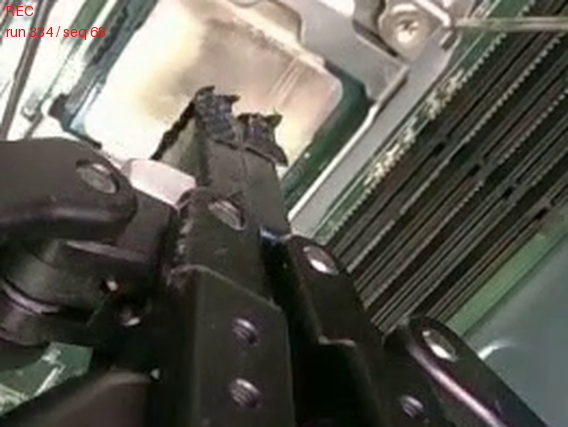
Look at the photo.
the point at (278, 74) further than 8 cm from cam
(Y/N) Y
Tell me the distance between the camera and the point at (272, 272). It's 12.7 cm away.
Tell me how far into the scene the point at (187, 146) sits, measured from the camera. It's roughly 15.4 cm from the lens.
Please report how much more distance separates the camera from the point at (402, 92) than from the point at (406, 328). Roughly 6.3 cm.
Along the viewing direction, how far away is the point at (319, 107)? The camera is 18.0 cm from the point at (319, 107).
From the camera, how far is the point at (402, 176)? Roughly 19.7 cm.
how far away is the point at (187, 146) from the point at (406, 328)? Looks like 5.3 cm.
